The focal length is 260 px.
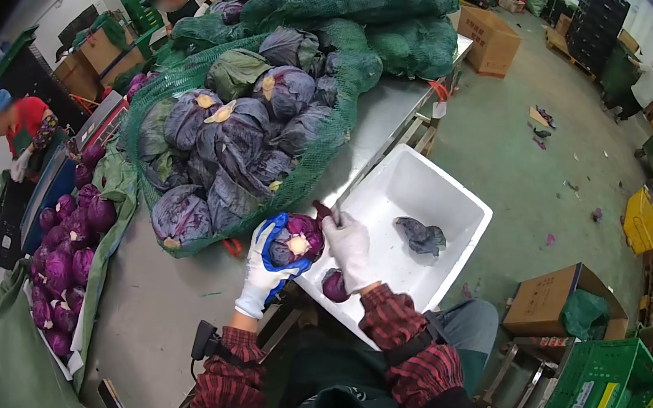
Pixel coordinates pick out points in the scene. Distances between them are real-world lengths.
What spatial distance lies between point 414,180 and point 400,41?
19.90 inches

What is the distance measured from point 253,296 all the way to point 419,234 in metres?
0.780

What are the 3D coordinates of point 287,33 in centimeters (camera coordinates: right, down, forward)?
(-9.6, -41.0, 50.9)

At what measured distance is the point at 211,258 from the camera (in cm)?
52.6

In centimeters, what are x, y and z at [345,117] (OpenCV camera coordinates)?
(4.0, -18.6, 52.7)

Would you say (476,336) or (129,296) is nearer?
(476,336)

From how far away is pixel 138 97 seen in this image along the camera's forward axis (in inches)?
20.12

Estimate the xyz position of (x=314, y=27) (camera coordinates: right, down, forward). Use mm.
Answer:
(-40, -490, 585)

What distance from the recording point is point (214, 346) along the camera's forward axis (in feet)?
1.135

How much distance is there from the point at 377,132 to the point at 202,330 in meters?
0.581

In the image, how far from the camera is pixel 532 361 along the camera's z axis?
0.844 meters

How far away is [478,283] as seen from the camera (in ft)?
3.999

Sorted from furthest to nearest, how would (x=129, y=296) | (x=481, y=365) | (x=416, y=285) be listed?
1. (x=416, y=285)
2. (x=129, y=296)
3. (x=481, y=365)

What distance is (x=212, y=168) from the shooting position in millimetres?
487

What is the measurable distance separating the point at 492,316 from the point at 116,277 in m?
1.013

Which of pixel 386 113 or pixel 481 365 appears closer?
pixel 481 365

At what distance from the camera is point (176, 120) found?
43.2 centimetres

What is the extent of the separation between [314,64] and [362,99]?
6.93 inches

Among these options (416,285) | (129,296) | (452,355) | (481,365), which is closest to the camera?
(452,355)

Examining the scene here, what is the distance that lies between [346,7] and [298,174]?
0.475 meters

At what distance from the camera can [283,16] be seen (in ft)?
1.741

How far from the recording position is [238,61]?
18.53 inches

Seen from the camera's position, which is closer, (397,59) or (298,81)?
(298,81)
